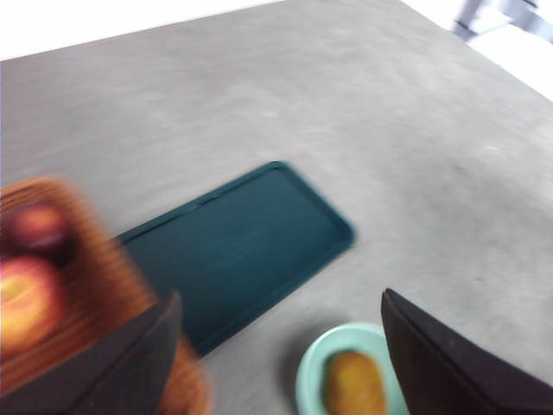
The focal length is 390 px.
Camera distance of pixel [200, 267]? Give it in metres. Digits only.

0.435

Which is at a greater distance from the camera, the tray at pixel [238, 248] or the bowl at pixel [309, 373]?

tray

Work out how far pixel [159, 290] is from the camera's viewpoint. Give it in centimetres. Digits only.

41.1

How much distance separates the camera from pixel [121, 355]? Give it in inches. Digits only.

3.4

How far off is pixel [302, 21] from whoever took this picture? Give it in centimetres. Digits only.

82.1

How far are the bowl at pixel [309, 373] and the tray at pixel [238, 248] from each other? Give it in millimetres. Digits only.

158

